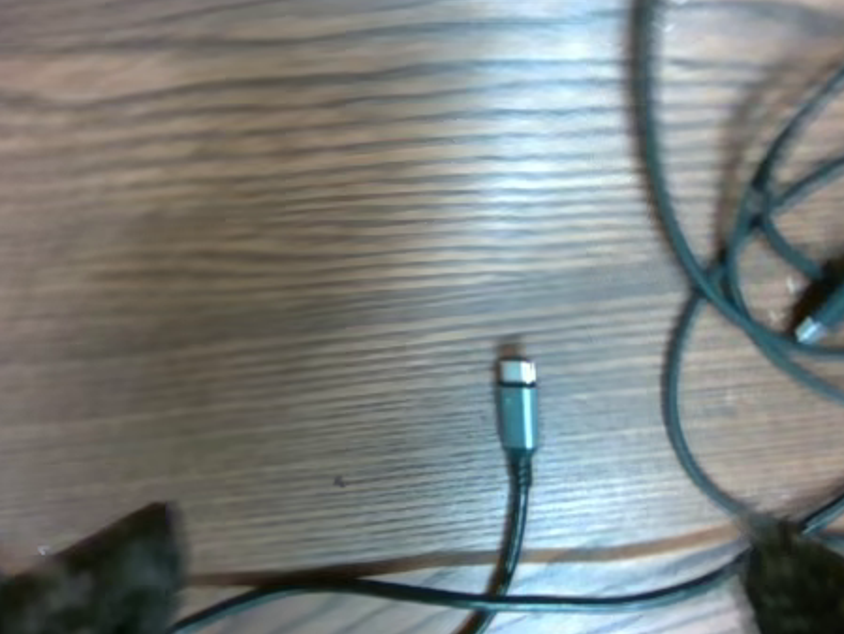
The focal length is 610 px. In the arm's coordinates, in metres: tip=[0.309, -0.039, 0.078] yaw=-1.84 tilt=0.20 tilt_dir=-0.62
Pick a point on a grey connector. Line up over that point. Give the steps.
Grey connector: pixel (517, 371)
Where the gripper would land: (444, 358)
Error right in the picture ≈ 0.022 m
Error up in the picture ≈ -0.003 m
Picture right, in the arm's axes = (cos(yaw), sin(yaw)) = (cos(-1.84), sin(-1.84)) = (-0.266, -0.964)
Picture up, in the arm's axes = (-sin(yaw), cos(yaw)) = (0.964, -0.266)
Move = error right × picture right + error up × picture up = 0.022 × (-0.266, -0.964) + (-0.003) × (0.964, -0.266) = (-0.009, -0.020) m
New position = tip + move = (0.309, -0.039) + (-0.009, -0.020) = (0.300, -0.059) m
Length of the move = √((-0.009)² + (-0.020)²) = 0.022 m
Lined up already (within 0.02 m)? 0.022 ≥ 0.02, so no
